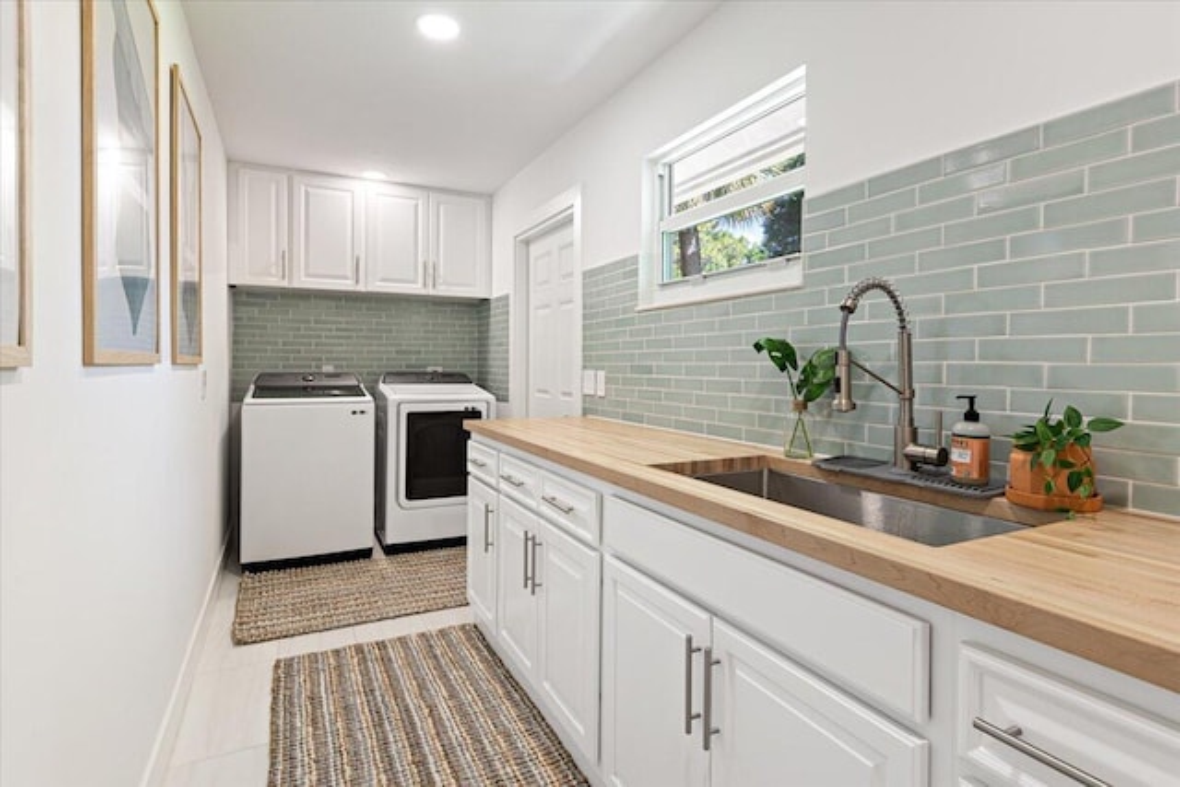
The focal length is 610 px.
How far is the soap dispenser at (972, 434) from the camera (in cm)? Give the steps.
Edges: (970, 394), (970, 485)
True span ≈ 18.3 cm
Span in pixels = 485 - 394 = 91 px
Distance = focal length · true span / span in pixels = 610 · 18.3 / 91 = 122.7 cm
